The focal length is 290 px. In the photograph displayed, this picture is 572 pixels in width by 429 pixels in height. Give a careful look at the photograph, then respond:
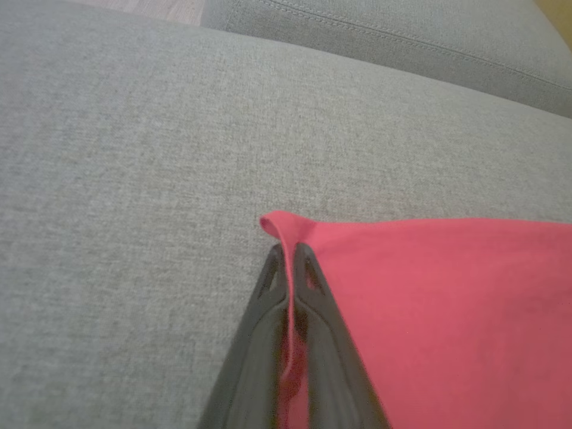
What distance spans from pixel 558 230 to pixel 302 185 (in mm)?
124

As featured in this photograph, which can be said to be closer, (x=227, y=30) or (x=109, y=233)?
(x=109, y=233)

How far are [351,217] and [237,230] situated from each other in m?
0.049

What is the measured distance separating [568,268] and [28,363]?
0.208 m

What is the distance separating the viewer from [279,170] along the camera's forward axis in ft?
0.432

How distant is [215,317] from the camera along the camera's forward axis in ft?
0.304

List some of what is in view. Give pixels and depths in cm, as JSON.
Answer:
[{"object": "red fabric", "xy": [475, 309], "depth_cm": 10.6}]

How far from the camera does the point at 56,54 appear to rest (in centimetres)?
15.1

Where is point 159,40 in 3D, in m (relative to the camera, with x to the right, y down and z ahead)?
(-0.075, -0.104, 0.176)

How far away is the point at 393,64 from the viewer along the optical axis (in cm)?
34.9

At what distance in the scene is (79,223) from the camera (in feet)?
0.334

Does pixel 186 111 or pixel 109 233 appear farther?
pixel 186 111

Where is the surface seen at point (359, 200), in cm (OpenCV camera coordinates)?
(3.3, -0.6, 13.0)

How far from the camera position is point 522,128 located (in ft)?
0.677

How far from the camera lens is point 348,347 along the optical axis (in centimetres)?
6.2

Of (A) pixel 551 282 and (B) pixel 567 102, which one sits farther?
(B) pixel 567 102

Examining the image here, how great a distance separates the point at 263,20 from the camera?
0.324m
